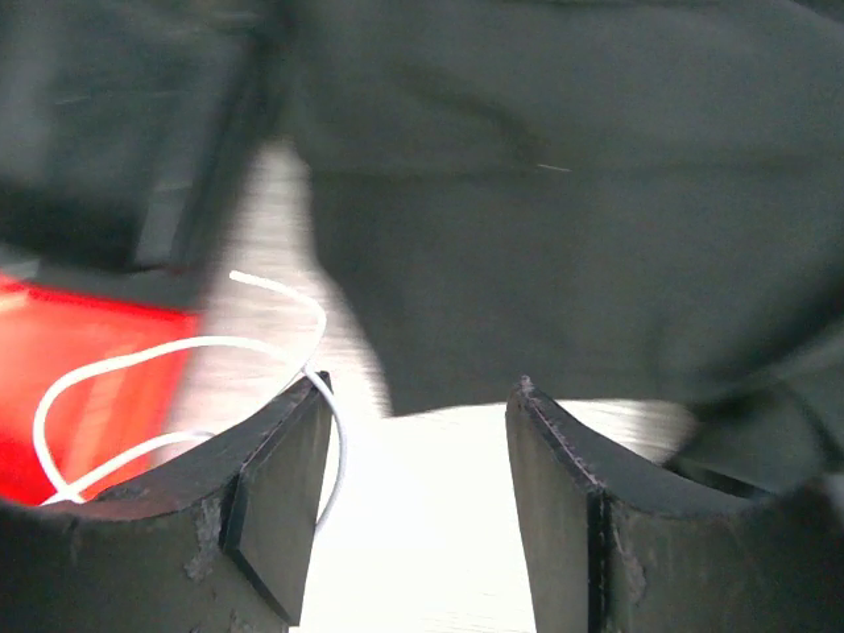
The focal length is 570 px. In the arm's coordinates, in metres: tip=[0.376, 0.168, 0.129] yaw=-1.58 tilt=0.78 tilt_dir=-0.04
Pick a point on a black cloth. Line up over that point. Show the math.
Black cloth: at (650, 194)
Spot straight below the gripper: (411, 340)
Error right in the image ≈ 0.093 m
Error up in the image ≈ 0.062 m
Image right, in the arm's axes = (cos(yaw), sin(yaw)) = (cos(-1.58), sin(-1.58)) = (-0.009, -1.000)
Image up, in the arm's axes = (-sin(yaw), cos(yaw)) = (1.000, -0.009)
Move = error right × image right + error up × image up = 0.093 × (-0.009, -1.000) + 0.062 × (1.000, -0.009) = (0.061, -0.094) m
Target = tip + move = (0.376, 0.168) + (0.061, -0.094) = (0.437, 0.074) m
Length of the move = √(0.061² + (-0.094)²) = 0.112 m
Already lined up (within 0.02 m)? 0.112 ≥ 0.02, so no
